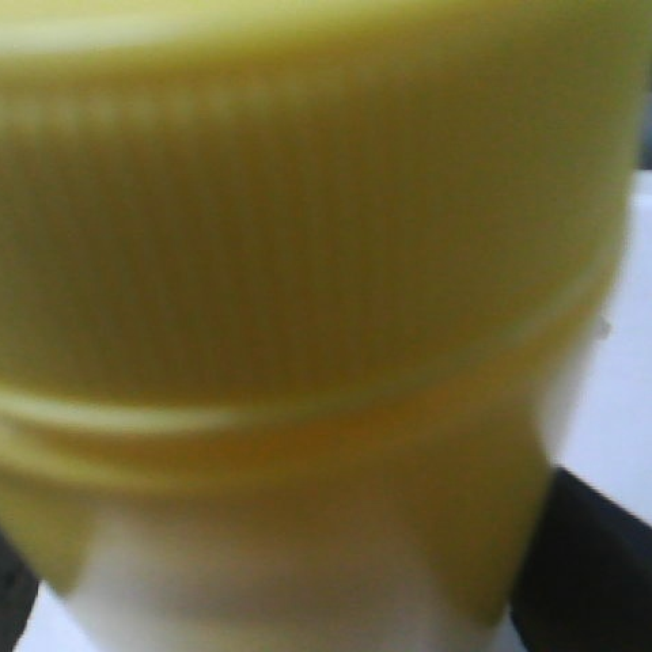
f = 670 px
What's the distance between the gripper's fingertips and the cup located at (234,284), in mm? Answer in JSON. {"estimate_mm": 39}
